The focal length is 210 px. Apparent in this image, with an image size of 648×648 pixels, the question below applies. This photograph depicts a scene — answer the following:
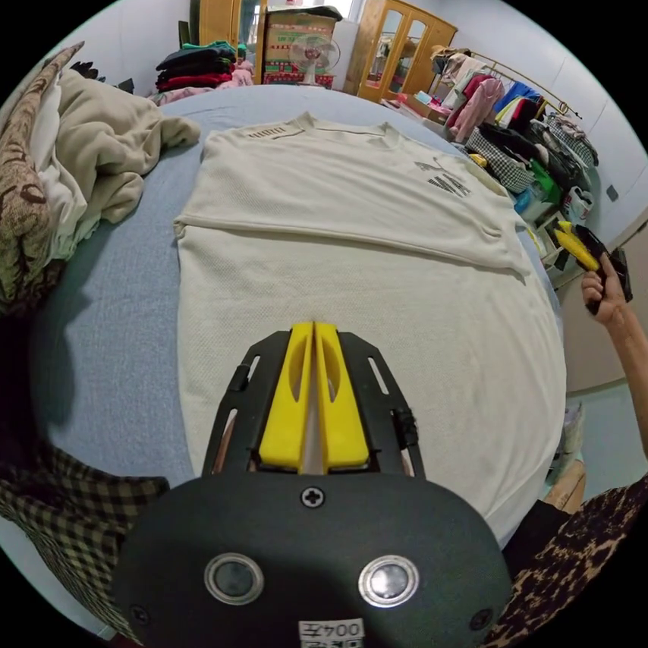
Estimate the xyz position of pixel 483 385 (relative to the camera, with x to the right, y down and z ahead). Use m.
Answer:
(0.186, 0.069, 0.204)

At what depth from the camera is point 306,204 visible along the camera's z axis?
0.23m

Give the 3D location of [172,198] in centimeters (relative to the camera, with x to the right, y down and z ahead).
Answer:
(-20.1, -17.2, 21.6)

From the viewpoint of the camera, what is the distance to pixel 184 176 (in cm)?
23.3

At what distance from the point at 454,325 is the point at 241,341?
22.4cm

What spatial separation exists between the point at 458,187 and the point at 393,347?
15.72 inches

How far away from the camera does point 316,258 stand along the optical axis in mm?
214

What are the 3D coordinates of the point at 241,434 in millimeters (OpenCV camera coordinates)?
(-28, 38, 64)

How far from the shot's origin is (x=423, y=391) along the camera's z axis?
18.8cm

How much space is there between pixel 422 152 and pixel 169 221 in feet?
1.75

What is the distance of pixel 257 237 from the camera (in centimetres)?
20.8

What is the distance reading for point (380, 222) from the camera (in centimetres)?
24.7

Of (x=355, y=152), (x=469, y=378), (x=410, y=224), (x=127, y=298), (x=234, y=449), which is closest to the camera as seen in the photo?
(x=234, y=449)

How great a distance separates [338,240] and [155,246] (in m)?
0.21

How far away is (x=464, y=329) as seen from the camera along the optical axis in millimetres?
223

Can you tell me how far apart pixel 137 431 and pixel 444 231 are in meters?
0.43

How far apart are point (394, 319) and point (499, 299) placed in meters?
0.20

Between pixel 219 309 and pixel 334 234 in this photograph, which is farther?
pixel 334 234

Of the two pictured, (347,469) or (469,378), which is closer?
(347,469)

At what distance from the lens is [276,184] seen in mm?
241

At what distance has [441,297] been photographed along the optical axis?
0.23 m

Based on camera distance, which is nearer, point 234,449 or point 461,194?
point 234,449

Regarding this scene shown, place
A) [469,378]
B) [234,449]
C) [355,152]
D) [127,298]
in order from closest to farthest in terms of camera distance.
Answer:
[234,449], [127,298], [469,378], [355,152]
